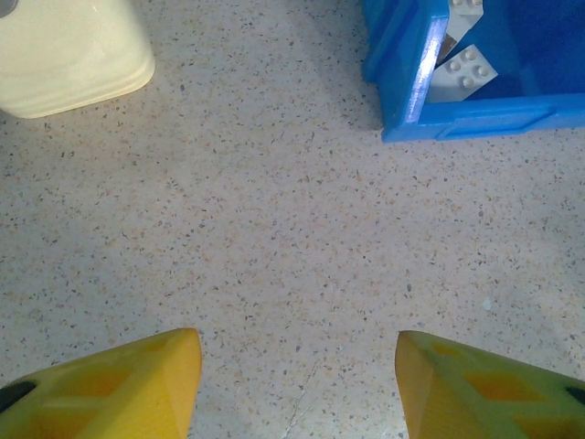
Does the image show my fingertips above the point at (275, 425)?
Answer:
Yes
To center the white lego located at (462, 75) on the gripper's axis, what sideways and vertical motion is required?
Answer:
Right by 12.6 centimetres, up by 4.8 centimetres
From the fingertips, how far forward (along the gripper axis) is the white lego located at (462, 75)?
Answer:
Approx. 22.8 centimetres
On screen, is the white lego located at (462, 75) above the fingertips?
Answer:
Yes
